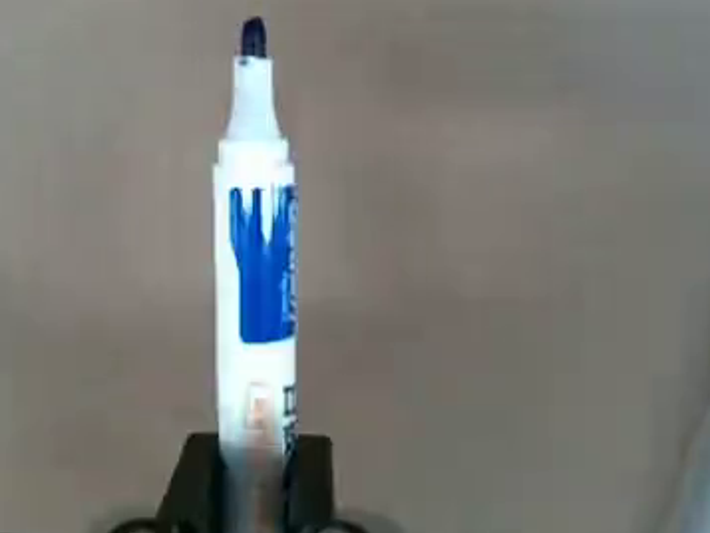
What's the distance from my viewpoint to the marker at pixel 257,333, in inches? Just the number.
5.4

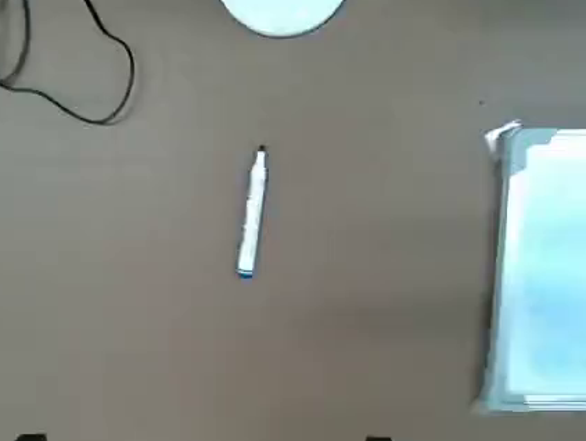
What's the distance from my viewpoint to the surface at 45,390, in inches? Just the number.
22.2

